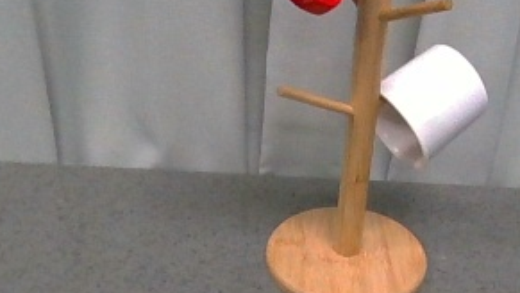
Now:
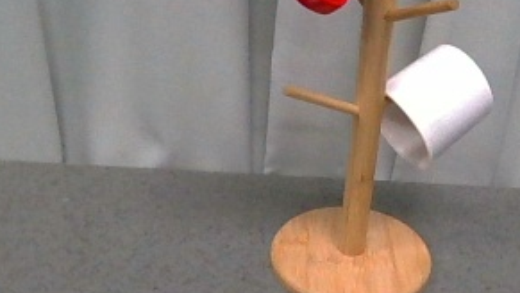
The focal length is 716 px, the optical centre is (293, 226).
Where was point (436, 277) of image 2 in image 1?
[432, 277]
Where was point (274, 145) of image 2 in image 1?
[269, 145]
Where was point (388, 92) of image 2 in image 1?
[383, 91]
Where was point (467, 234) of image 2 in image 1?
[462, 234]
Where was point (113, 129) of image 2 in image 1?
[108, 130]
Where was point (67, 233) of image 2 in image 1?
[61, 234]
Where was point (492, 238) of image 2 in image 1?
[487, 238]
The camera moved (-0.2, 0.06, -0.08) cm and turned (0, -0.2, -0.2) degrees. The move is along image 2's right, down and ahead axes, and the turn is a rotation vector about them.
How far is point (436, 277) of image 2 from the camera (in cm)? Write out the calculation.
Match in image 1: (432, 277)
Lens distortion: small
Without the rotation = (432, 277) rotated by (0, 0.2, 0.2) degrees = (434, 278)
Parallax in x = 434 - 436 = -2 px, too small to triangulate
Estimated depth ~ 57.4 cm
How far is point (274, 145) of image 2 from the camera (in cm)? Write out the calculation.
Match in image 1: (269, 145)
Lens distortion: small
Without the rotation = (269, 145) rotated by (0, 0.2, 0.2) degrees = (272, 145)
Parallax in x = 272 - 274 = -2 px, too small to triangulate
Estimated depth ~ 67.8 cm
